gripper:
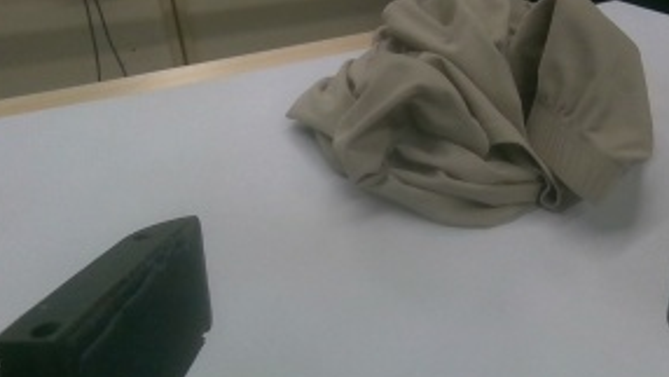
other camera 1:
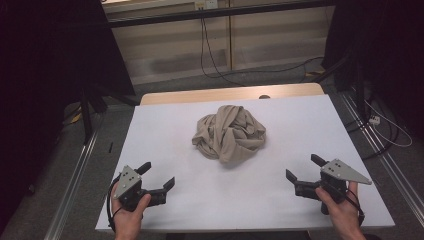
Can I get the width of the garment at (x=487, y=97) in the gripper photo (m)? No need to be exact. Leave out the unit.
0.15
